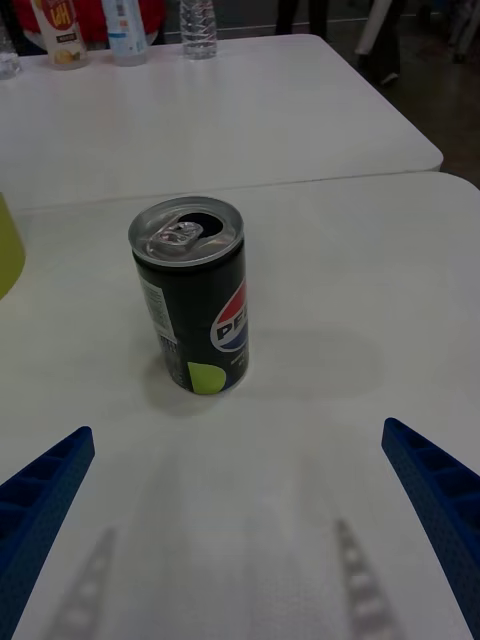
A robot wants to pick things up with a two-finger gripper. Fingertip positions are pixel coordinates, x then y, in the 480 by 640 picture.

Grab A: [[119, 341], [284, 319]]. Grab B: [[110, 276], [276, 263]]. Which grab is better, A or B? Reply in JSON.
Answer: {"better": "B", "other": "slips"}

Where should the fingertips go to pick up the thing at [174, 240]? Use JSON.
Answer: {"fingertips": [[119, 287], [265, 265]]}

